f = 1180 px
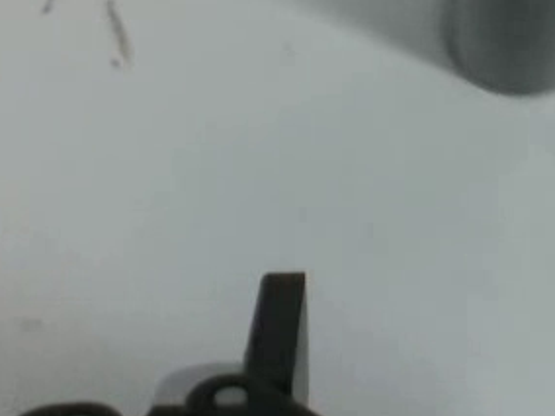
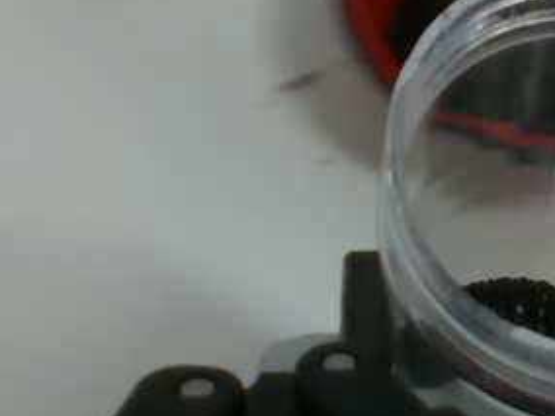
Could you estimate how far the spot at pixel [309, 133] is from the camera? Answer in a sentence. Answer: Relative to the camera, the spot at pixel [309, 133] sits at a depth of 45.7 cm.
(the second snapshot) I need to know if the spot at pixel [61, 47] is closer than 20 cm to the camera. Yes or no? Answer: no
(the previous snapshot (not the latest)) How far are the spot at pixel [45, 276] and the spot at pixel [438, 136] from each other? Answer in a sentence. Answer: The distance separating the spot at pixel [45, 276] and the spot at pixel [438, 136] is roughly 15.5 cm.
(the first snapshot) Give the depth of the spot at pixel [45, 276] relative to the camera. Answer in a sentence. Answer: The camera sees the spot at pixel [45, 276] at a depth of 44.6 cm.
